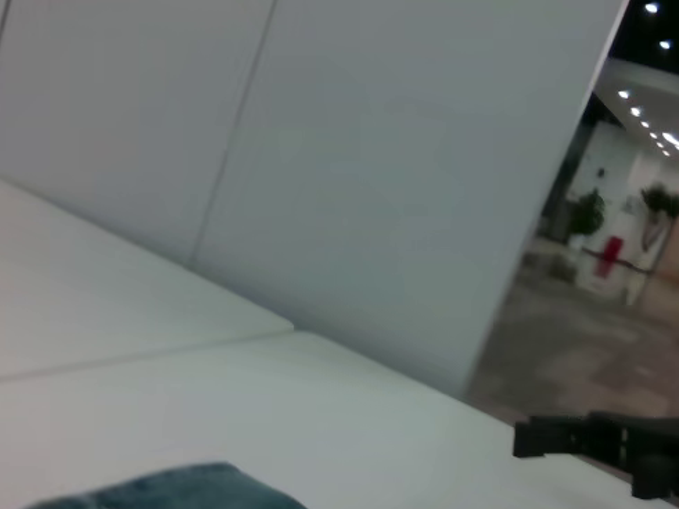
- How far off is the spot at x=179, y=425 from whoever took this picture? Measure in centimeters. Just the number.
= 57.7
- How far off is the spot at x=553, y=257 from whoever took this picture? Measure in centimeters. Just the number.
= 470.3
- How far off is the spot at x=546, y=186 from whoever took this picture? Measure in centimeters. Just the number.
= 91.6
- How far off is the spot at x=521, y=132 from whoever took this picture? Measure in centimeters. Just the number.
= 92.2
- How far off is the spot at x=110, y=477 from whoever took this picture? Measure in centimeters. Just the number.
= 47.8
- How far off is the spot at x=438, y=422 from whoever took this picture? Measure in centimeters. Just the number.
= 77.9
